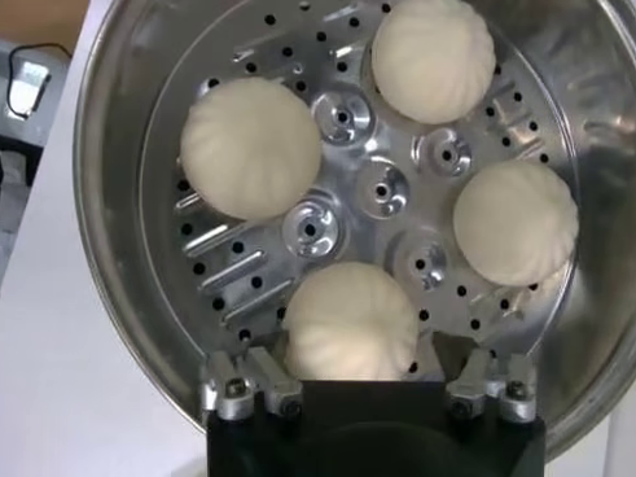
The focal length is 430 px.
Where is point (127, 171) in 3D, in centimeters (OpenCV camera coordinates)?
(-9.5, -3.3, 21.7)

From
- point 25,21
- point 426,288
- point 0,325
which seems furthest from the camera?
point 25,21

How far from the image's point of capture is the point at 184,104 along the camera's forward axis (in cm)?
25.1

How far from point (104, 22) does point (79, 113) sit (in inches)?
1.58

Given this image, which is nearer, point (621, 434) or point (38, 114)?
point (621, 434)

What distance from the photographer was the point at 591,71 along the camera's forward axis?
240 mm

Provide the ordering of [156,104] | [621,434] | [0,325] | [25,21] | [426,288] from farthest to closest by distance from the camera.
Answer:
1. [25,21]
2. [621,434]
3. [0,325]
4. [426,288]
5. [156,104]

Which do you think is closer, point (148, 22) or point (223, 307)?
point (148, 22)

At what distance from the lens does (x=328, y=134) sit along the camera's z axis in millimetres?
261

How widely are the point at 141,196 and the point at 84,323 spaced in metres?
0.201

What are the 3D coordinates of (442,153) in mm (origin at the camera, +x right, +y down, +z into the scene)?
(81, -55, 271)

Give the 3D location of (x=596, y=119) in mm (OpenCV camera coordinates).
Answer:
(169, -72, 247)

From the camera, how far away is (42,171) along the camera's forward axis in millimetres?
384

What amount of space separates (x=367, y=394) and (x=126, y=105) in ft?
0.553

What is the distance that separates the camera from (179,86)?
0.249 metres

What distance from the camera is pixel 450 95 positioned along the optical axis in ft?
0.792

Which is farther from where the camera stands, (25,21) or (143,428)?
(25,21)

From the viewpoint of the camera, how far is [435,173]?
26.9cm

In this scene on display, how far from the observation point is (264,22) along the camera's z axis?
263 millimetres

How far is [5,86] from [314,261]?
103.2 centimetres

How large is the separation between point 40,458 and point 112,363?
0.091m

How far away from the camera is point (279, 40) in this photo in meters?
0.263

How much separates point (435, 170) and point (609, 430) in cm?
37.1
